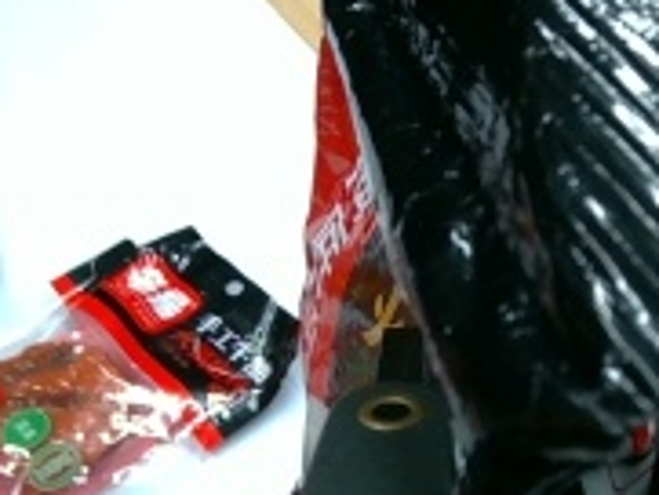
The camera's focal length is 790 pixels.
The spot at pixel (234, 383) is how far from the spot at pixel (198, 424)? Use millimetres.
23 mm
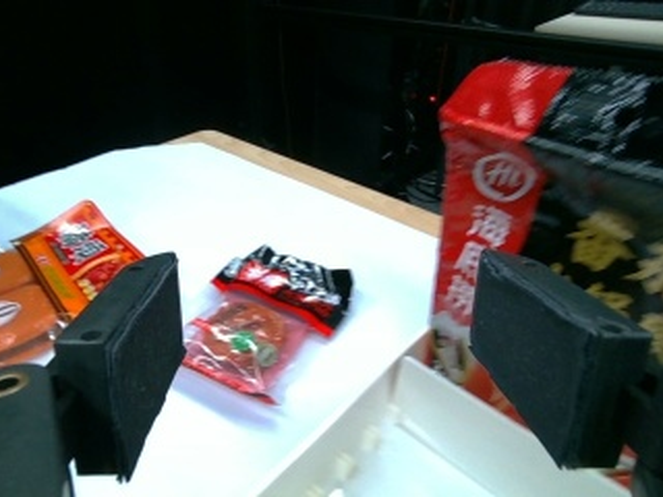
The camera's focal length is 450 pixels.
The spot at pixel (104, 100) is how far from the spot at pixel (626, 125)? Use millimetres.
1356 mm
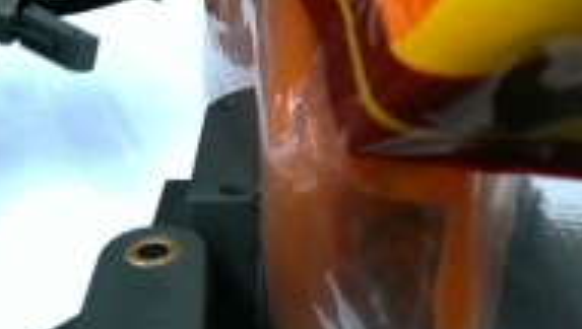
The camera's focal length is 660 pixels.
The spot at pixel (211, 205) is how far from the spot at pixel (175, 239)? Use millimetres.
8 mm
